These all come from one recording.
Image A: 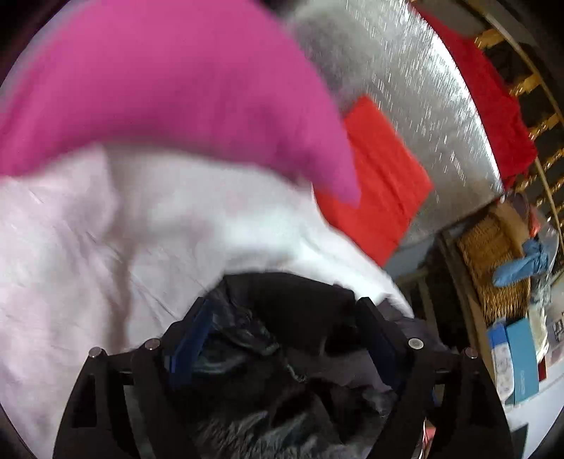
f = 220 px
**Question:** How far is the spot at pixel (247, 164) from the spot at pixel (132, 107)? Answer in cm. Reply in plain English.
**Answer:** A string stretched from the spot at pixel (247, 164) to the spot at pixel (132, 107) would measure 15.3 cm.

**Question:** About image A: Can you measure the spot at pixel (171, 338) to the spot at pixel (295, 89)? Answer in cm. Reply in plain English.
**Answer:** Between the spot at pixel (171, 338) and the spot at pixel (295, 89), the distance is 19.5 cm.

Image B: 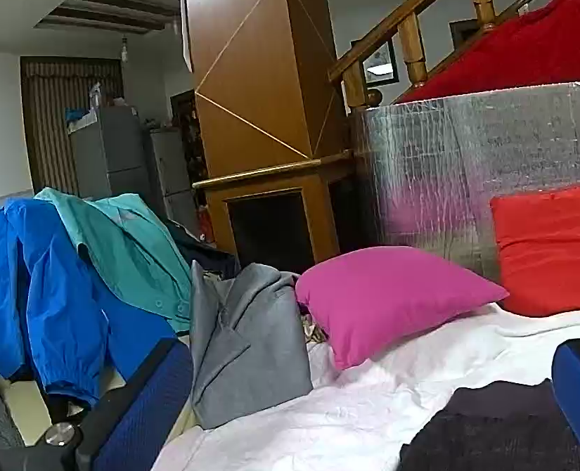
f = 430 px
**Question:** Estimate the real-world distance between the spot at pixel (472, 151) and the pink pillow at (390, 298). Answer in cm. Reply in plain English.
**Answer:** Measured point to point, the spot at pixel (472, 151) and the pink pillow at (390, 298) are 61.6 cm apart.

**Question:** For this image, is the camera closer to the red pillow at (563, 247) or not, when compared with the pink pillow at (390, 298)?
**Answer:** no

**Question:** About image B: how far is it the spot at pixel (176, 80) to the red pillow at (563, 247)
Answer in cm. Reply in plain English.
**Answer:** From the spot at pixel (176, 80) to the red pillow at (563, 247) it is 547.4 cm.

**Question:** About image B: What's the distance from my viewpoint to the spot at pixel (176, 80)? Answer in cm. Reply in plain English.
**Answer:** The z-distance from the camera to the spot at pixel (176, 80) is 548.6 cm.

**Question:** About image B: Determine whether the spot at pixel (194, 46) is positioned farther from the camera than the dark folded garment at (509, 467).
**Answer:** yes

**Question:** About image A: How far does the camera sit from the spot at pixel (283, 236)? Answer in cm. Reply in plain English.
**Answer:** Judging by eye, the spot at pixel (283, 236) is 29.7 cm from the camera.

